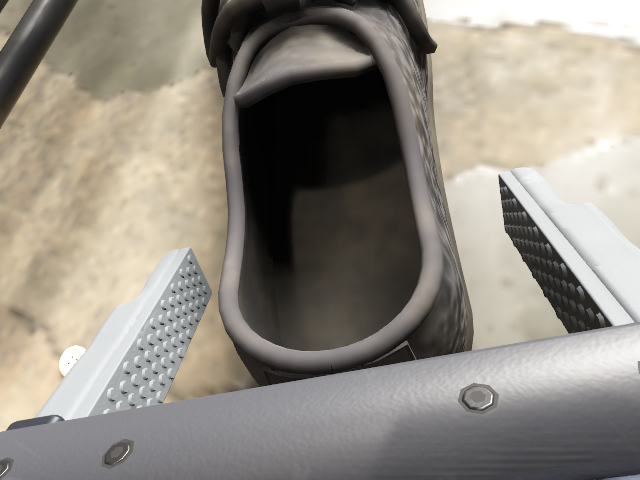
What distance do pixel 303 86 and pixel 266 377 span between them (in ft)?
0.495

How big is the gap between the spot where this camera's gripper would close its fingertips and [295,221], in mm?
34

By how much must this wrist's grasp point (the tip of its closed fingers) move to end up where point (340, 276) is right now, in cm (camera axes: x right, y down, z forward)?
(0.0, 1.4, 1.6)

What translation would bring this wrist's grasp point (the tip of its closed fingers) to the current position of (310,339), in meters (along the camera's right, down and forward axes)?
(-0.011, 0.036, 0.010)

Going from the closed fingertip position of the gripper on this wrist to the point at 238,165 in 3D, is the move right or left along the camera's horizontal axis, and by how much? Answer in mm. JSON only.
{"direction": "left", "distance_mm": 32}

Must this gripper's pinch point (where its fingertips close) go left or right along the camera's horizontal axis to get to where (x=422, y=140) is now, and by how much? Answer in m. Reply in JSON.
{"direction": "right", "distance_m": 0.023}

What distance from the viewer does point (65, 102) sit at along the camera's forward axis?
0.923 feet

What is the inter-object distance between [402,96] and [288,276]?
0.258ft

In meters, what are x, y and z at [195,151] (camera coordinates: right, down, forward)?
(-0.064, -0.045, 0.243)

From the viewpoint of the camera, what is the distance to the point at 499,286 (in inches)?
7.14

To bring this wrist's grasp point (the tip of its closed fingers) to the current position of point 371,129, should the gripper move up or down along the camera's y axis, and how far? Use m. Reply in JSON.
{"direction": "up", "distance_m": 0.045}

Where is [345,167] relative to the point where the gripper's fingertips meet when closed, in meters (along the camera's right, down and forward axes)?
(0.003, -0.028, 0.034)

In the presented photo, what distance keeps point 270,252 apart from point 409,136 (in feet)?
0.244

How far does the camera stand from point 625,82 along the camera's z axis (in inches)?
7.78

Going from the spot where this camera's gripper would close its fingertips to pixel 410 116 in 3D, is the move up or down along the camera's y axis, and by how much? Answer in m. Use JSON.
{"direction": "up", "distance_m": 0.033}

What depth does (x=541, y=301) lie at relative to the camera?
0.577 ft

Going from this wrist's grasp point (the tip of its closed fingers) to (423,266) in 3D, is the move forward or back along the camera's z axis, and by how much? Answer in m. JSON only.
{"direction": "back", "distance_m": 0.049}

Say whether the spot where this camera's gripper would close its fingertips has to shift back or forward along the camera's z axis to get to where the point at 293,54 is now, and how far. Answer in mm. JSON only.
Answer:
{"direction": "back", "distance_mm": 20}

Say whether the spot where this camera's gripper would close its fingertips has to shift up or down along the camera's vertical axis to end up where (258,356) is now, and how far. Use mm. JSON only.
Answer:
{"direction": "down", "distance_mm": 27}

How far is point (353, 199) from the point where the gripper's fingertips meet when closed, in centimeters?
3.1
